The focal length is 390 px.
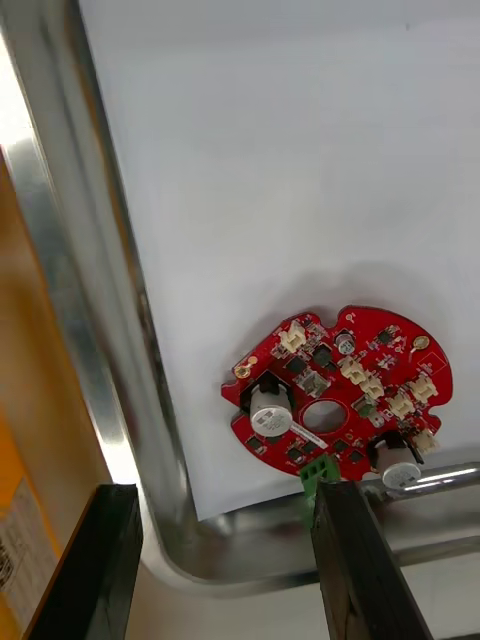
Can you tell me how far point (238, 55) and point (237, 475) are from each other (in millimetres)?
169

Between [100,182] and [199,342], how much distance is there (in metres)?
0.07

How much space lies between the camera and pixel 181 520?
6.82 inches

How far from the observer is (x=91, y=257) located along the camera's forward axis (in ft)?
0.40

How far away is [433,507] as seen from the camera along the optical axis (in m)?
0.18

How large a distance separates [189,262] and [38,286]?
0.06 meters

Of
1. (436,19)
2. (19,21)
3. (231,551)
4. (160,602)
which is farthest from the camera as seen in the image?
(160,602)

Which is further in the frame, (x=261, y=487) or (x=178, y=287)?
(x=261, y=487)

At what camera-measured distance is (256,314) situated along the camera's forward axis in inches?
6.08

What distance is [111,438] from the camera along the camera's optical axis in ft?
0.44

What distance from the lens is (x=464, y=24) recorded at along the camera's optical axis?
4.94 inches

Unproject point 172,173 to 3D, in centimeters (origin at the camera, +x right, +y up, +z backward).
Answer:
(-2.0, 4.6, -13.3)

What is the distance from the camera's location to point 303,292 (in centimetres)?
15.3

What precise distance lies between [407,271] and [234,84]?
0.09m

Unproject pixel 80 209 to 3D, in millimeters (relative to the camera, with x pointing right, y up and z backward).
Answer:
(-45, 30, -118)

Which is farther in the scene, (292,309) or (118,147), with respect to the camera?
(292,309)

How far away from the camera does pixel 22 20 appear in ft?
0.32

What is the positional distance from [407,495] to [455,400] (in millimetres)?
52

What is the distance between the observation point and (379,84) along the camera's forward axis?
0.424 feet

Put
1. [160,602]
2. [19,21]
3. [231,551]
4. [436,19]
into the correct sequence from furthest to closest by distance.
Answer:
[160,602], [231,551], [436,19], [19,21]

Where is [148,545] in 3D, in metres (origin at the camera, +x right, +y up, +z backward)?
(-0.032, -0.093, -0.154)

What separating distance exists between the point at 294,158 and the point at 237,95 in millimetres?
28

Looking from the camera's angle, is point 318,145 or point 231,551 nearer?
point 318,145
